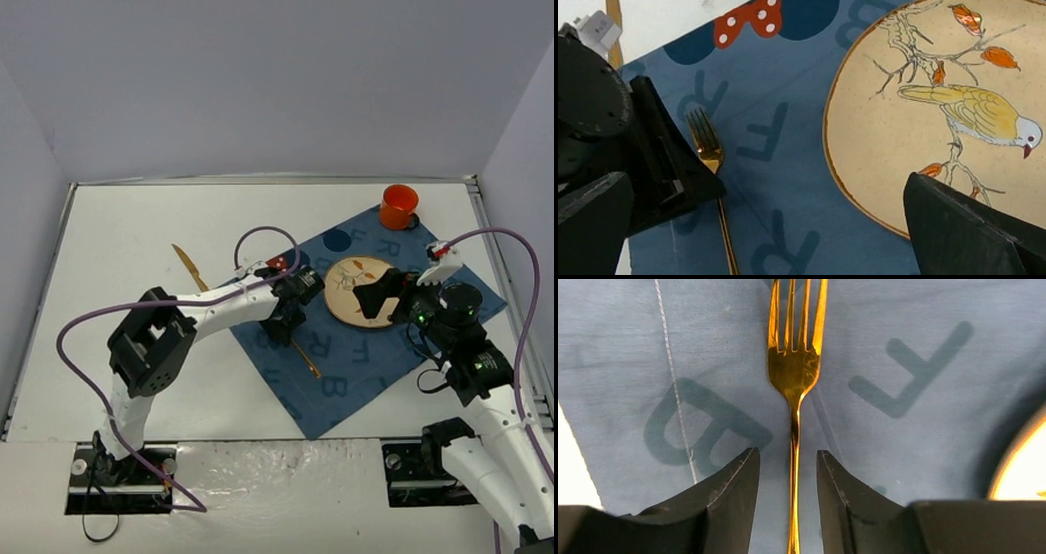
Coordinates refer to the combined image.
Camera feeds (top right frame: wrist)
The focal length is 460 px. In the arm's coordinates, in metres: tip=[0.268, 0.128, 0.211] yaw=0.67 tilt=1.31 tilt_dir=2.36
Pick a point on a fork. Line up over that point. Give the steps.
Fork: at (722, 236)
Where the gripper would land: (895, 260)
Gap right in the image ≈ -0.139 m
Gap up in the image ≈ 0.029 m
Image right, in the arm's axes = (cos(yaw), sin(yaw)) = (cos(0.67), sin(0.67)) = (0.784, 0.621)
Image up, in the arm's axes = (-sin(yaw), cos(yaw)) = (-0.621, 0.784)
Move = gap right × image right + gap up × image up = -0.139 × (0.784, 0.621) + 0.029 × (-0.621, 0.784) = (-0.127, -0.064) m
New position = tip + move = (0.268, 0.128) + (-0.127, -0.064) = (0.141, 0.064) m
Distance to move = √((-0.127)² + (-0.064)²) = 0.142 m
Lined up before moving (within 0.02 m)? 0.142 ≥ 0.02, so no
